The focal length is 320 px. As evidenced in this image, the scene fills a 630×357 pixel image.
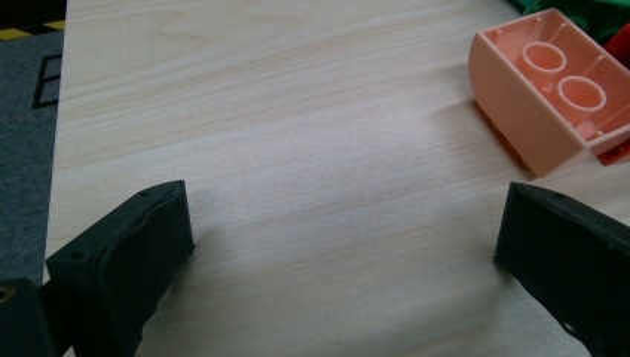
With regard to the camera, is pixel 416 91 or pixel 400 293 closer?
pixel 400 293

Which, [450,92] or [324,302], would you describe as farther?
[450,92]

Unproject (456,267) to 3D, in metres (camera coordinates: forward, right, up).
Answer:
(0.095, 0.042, -0.026)

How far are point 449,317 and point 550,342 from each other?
2.7 centimetres

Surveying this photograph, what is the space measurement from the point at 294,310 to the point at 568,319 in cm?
6.3

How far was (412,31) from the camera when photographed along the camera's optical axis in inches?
5.48

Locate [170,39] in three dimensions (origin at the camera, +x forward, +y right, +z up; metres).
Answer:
(0.138, -0.062, 0.060)

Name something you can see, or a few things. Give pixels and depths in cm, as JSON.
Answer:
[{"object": "peach brick", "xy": [550, 89], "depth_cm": 9.9}]

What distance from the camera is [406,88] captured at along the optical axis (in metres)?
0.125

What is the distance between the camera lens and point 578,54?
102mm

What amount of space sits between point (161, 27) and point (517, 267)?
16.0 cm

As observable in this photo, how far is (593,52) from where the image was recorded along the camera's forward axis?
0.324 ft

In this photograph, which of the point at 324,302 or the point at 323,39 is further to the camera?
the point at 323,39

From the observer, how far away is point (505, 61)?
0.319ft

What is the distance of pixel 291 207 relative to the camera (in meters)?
0.104

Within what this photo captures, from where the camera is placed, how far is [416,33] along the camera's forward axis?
13.8 centimetres

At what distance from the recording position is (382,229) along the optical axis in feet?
0.328

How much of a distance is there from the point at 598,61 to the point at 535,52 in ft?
0.054
